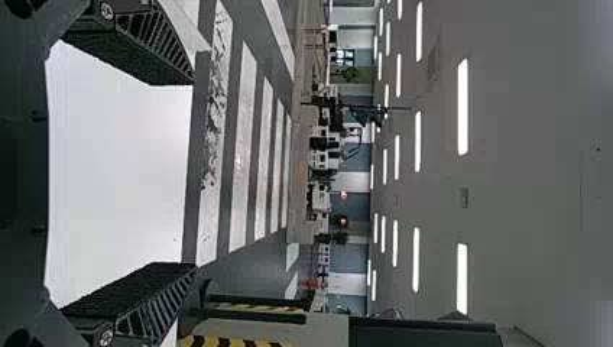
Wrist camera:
Of the spot at <443, 286> and the spot at <334, 73>, which has the smaller depth?
The spot at <443, 286>.
The spot at <334, 73> and the spot at <577, 276>: distance?
They're about 11.41 metres apart.
Depth-wise, the spot at <247, 153> or the spot at <577, 276>: which comes first?
the spot at <577, 276>
At what distance from the camera does the spot at <379, 178> appear?
Roughly 11.83 metres from the viewpoint.
